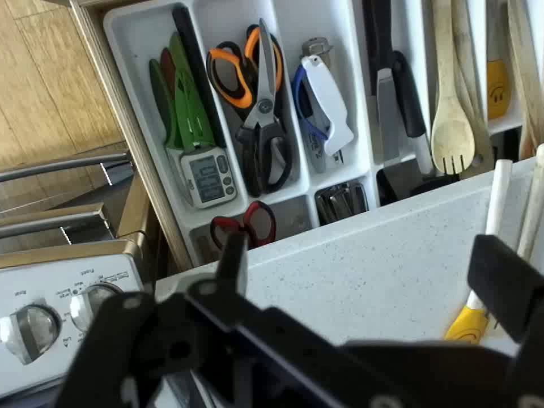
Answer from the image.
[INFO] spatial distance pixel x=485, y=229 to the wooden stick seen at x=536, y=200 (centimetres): 7
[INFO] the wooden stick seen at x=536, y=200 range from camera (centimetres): 51
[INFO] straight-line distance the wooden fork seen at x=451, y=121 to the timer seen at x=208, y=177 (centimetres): 34
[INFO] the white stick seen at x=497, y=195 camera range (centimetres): 49
